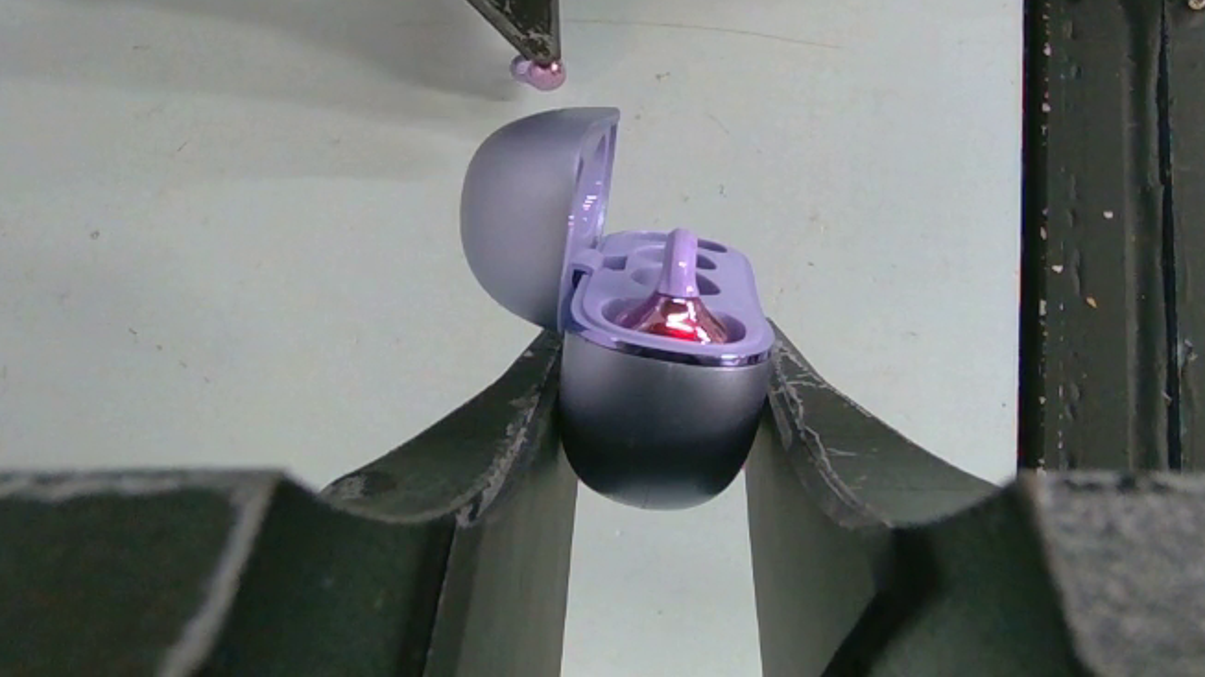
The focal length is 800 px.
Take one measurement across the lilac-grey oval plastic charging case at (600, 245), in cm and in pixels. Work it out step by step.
True size ≈ 5.8 cm
Endpoints: (533, 115), (724, 488)
Apparent size = sqrt((724 - 533)^2 + (488 - 115)^2) = 419 px
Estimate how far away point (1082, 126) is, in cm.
39.5
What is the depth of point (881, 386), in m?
0.36
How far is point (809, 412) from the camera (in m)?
0.10
